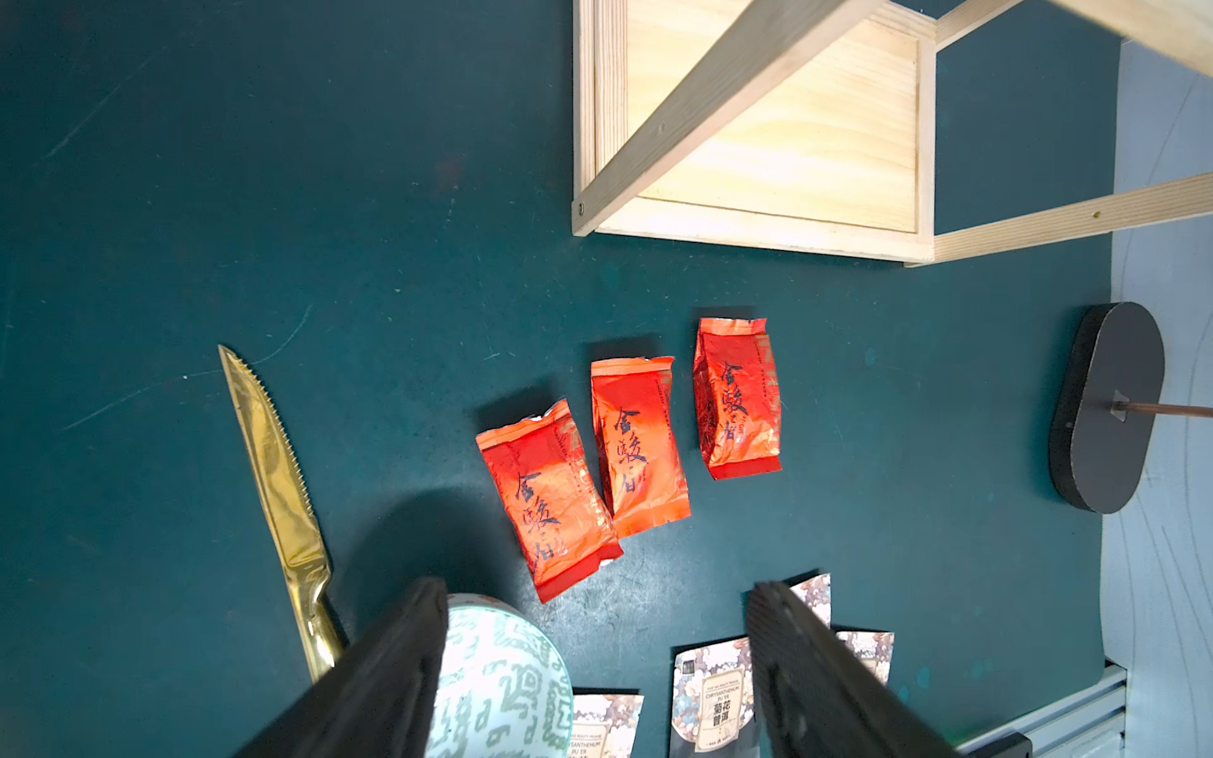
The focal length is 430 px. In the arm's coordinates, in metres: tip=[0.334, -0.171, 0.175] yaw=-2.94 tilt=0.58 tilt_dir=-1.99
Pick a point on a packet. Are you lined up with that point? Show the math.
Packet: at (532, 451)
Spot straight below the gripper: (503, 464)
Error right in the picture ≈ 0.016 m
Error up in the picture ≈ 0.005 m
Picture right, in the arm's axes = (cos(yaw), sin(yaw)) = (cos(-2.94), sin(-2.94)) = (-0.980, -0.200)
Picture up, in the arm's axes = (-sin(yaw), cos(yaw)) = (0.200, -0.980)
Move = error right × picture right + error up × picture up = 0.016 × (-0.980, -0.200) + 0.005 × (0.200, -0.980) = (-0.015, -0.008) m
New position = tip + move = (0.334, -0.171) + (-0.015, -0.008) = (0.319, -0.179) m
Distance to move = √((-0.015)² + (-0.008)²) = 0.017 m
Lined up (within 0.02 m)? 0.017 < 0.02, so yes
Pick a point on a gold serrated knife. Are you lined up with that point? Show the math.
Gold serrated knife: at (271, 456)
Spot straight below the gripper: (503, 464)
Error right in the picture ≈ -0.110 m
Error up in the picture ≈ 0.008 m
Picture right, in the arm's axes = (cos(yaw), sin(yaw)) = (cos(-2.94), sin(-2.94)) = (-0.980, -0.200)
Picture up, in the arm's axes = (-sin(yaw), cos(yaw)) = (0.200, -0.980)
Move = error right × picture right + error up × picture up = -0.110 × (-0.980, -0.200) + 0.008 × (0.200, -0.980) = (0.109, 0.014) m
New position = tip + move = (0.334, -0.171) + (0.109, 0.014) = (0.443, -0.157) m
Distance to move = √(0.109² + 0.014²) = 0.110 m
Lined up (within 0.02 m)? 0.110 ≥ 0.02, so no
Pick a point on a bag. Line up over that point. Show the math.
Bag: at (739, 412)
Spot straight below the gripper: (503, 464)
Error right in the picture ≈ 0.151 m
Error up in the picture ≈ 0.020 m
Picture right, in the arm's axes = (cos(yaw), sin(yaw)) = (cos(-2.94), sin(-2.94)) = (-0.980, -0.200)
Picture up, in the arm's axes = (-sin(yaw), cos(yaw)) = (0.200, -0.980)
Move = error right × picture right + error up × picture up = 0.151 × (-0.980, -0.200) + 0.020 × (0.200, -0.980) = (-0.144, -0.050) m
New position = tip + move = (0.334, -0.171) + (-0.144, -0.050) = (0.190, -0.221) m
Distance to move = √((-0.144)² + (-0.050)²) = 0.152 m
Lined up already (within 0.02 m)? 0.152 ≥ 0.02, so no
